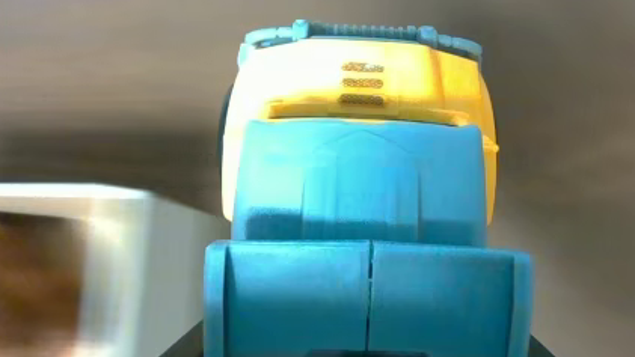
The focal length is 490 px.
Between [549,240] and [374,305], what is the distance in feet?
0.842

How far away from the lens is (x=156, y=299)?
220 millimetres

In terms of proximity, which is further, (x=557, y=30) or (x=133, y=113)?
(x=133, y=113)

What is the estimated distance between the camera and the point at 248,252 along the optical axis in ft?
0.211

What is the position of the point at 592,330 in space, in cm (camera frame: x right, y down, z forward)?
(15.7, 8.7, 26.7)

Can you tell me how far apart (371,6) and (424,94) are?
281 millimetres

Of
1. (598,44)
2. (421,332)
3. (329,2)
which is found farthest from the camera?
(329,2)

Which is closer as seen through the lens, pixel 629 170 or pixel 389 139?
pixel 389 139

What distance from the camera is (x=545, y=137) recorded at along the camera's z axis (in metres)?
0.296

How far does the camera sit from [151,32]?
0.364m

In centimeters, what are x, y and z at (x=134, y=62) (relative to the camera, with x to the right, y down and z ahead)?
(-13.0, -8.4, 36.1)

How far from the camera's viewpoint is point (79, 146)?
1.163 feet

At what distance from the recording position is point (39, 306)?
0.261 meters

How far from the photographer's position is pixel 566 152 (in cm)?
29.1

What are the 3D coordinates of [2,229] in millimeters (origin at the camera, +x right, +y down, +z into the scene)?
(-175, 29, 287)

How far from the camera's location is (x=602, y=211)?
0.917 ft

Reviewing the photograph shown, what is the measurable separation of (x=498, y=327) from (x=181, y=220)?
0.690 feet

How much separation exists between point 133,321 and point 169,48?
0.218 m

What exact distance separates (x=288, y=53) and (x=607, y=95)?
28.4 centimetres

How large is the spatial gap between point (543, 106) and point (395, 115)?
0.853ft

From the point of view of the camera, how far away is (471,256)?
2.43 inches

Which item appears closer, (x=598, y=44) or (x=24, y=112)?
(x=598, y=44)

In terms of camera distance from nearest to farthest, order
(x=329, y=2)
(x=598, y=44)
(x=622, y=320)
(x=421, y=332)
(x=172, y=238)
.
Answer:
1. (x=421, y=332)
2. (x=172, y=238)
3. (x=622, y=320)
4. (x=598, y=44)
5. (x=329, y=2)
